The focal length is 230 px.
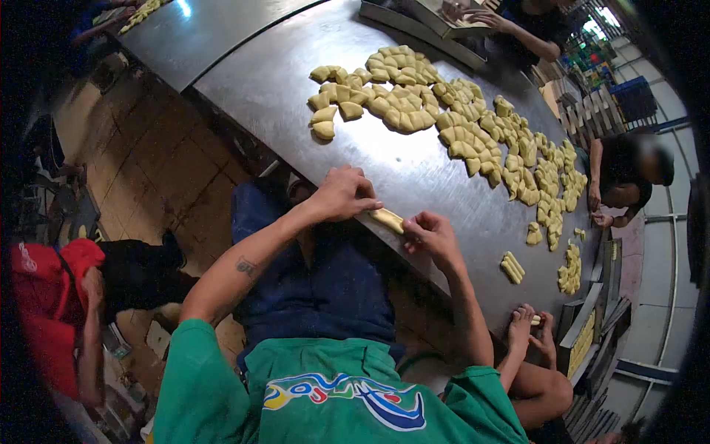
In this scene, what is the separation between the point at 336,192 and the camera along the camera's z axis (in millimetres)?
338

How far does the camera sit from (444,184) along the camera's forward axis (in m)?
0.461

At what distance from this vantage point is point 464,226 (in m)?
0.469

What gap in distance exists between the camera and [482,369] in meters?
0.280

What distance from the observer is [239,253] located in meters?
0.271

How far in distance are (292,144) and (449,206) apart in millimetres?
344

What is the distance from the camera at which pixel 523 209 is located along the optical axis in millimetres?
523

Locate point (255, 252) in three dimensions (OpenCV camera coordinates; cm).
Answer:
(-13.7, 2.9, 28.0)

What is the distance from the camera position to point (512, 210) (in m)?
0.509

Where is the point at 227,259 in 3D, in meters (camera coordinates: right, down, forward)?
(-0.173, 0.038, 0.263)

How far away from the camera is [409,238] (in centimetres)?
42.8

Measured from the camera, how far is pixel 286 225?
1.008 ft

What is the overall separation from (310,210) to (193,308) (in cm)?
22.1

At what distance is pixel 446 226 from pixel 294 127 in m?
0.335

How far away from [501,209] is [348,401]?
54.0cm

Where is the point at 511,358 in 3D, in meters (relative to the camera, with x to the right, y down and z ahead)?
(0.385, 0.323, 0.410)
